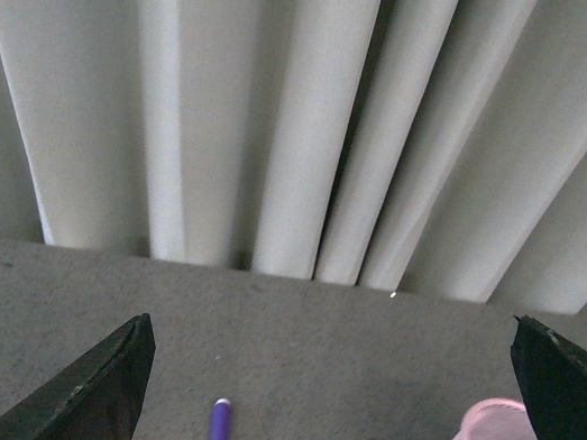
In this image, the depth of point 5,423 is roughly 0.06 m.
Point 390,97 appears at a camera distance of 0.41 m.
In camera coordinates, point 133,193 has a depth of 0.53 m.
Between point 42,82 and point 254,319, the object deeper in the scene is point 254,319.
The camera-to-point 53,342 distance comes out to 0.43 m.
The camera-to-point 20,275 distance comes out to 0.49 m.
